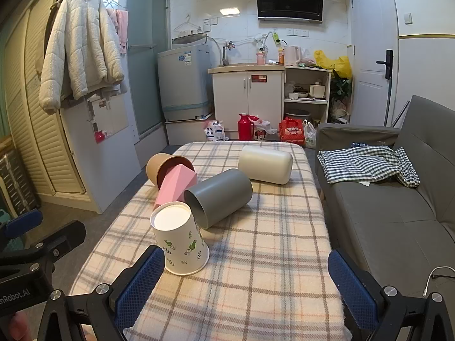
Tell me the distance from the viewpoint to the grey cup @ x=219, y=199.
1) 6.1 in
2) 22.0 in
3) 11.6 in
3
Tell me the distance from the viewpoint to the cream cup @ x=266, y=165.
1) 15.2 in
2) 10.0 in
1
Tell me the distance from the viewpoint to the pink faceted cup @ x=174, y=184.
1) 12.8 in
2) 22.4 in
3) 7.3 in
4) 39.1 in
1
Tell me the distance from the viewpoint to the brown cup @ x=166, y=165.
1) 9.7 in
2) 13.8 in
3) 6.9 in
2
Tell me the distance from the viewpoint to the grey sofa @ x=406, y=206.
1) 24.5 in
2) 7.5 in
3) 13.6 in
1
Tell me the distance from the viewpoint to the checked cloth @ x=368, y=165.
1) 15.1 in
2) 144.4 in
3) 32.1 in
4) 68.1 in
3
